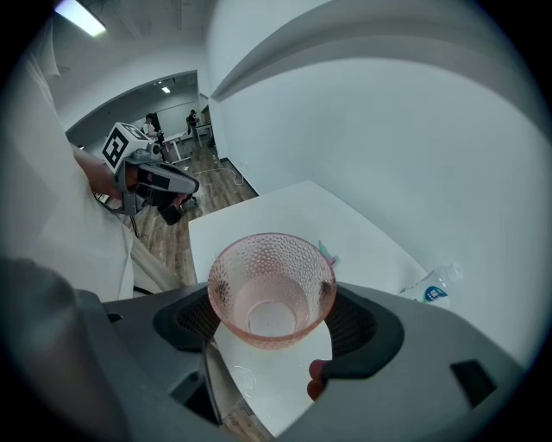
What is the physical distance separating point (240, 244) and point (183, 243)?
160.2cm

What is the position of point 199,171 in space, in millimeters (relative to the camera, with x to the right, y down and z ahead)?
(-1698, -1096, 2643)

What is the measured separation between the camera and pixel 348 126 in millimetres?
398

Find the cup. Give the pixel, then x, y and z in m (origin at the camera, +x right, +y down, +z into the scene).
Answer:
(272,289), at (-0.002, 0.060, 0.104)

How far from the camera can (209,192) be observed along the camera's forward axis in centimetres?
201.5

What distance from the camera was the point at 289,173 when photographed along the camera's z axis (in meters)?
0.888

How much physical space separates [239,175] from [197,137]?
336.6 centimetres

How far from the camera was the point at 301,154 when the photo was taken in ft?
2.296

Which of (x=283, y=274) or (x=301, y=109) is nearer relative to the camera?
(x=283, y=274)

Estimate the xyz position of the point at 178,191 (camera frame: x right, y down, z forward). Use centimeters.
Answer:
(-16.2, -4.8, 18.9)

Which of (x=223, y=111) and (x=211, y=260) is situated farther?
(x=223, y=111)

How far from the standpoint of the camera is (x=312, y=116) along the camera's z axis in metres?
0.518

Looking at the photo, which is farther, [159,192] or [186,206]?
[186,206]

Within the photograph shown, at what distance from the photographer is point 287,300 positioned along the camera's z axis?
0.102 meters

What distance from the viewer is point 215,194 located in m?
1.947

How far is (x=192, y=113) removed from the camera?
3.285 meters

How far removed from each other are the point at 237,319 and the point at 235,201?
1.815 m

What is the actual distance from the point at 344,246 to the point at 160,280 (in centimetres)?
48.6
